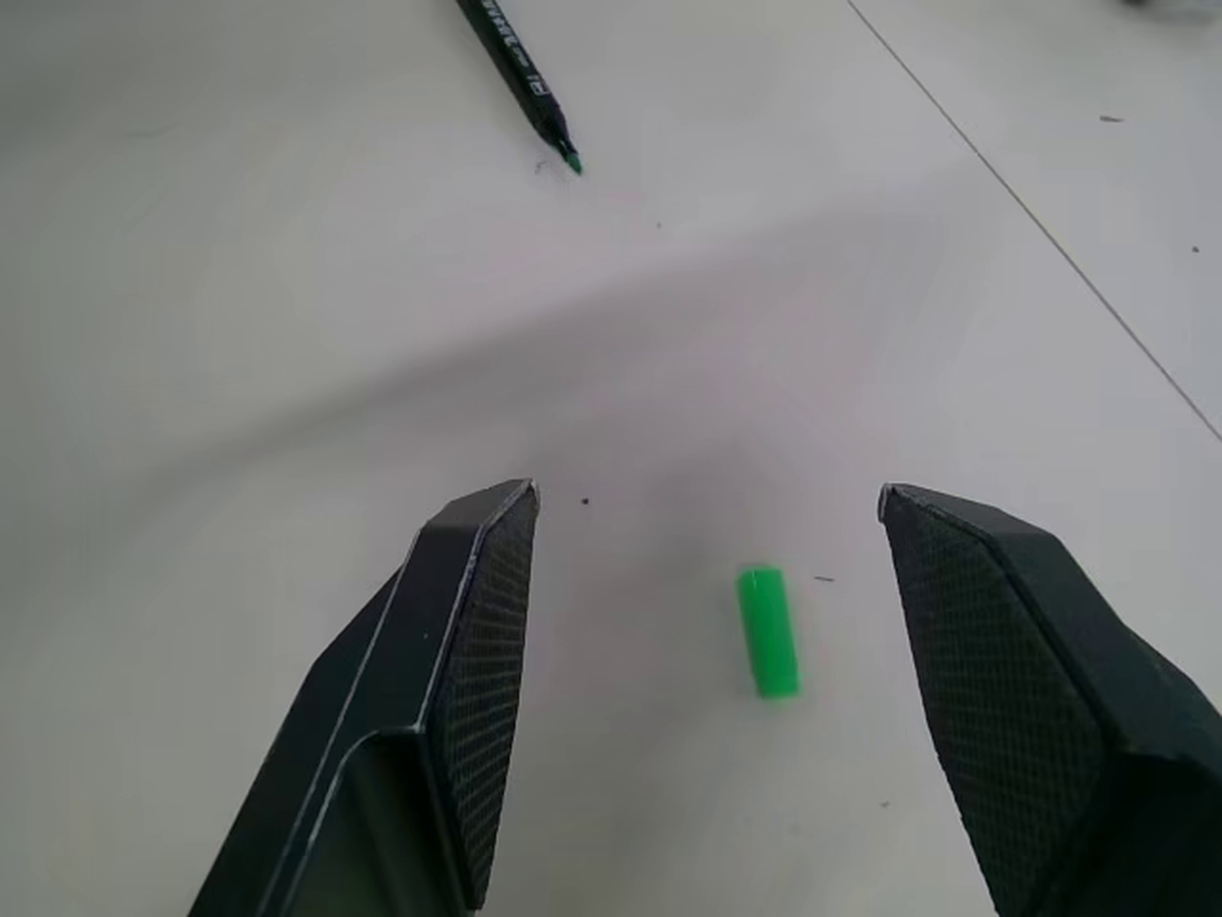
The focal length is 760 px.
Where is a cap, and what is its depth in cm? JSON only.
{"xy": [768, 627], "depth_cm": 17.4}
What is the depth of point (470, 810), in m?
0.067
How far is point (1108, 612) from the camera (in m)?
0.066
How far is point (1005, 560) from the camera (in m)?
0.072
